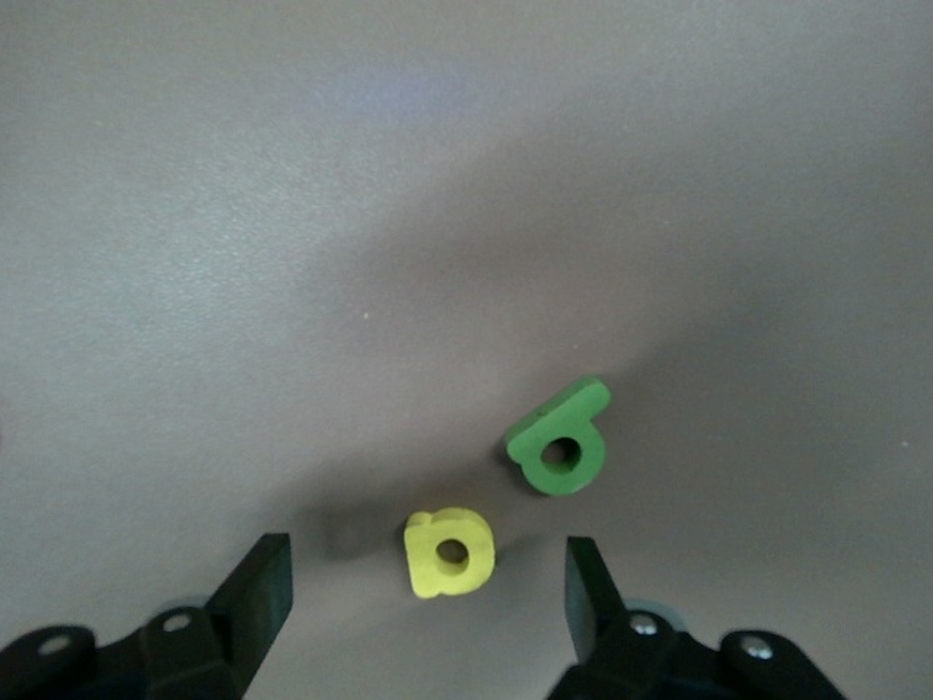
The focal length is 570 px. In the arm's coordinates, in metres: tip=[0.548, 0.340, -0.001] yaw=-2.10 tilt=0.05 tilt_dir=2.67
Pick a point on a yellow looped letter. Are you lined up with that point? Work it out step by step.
Yellow looped letter: at (449, 551)
Spot straight below the gripper: (433, 557)
Gap right in the image ≈ 0.005 m
Gap up in the image ≈ -0.001 m
Image right, in the arm's axes = (cos(yaw), sin(yaw)) = (cos(-2.10), sin(-2.10)) = (-0.505, -0.863)
Image up, in the arm's axes = (-sin(yaw), cos(yaw)) = (0.863, -0.505)
Move = gap right × image right + gap up × image up = 0.005 × (-0.505, -0.863) + (-0.001) × (0.863, -0.505) = (-0.003, -0.004) m
Target = tip + move = (0.548, 0.340) + (-0.003, -0.004) = (0.545, 0.336) m
Distance to move = √((-0.003)² + (-0.004)²) = 0.005 m
Lined up (within 0.02 m)? 0.005 < 0.02, so yes
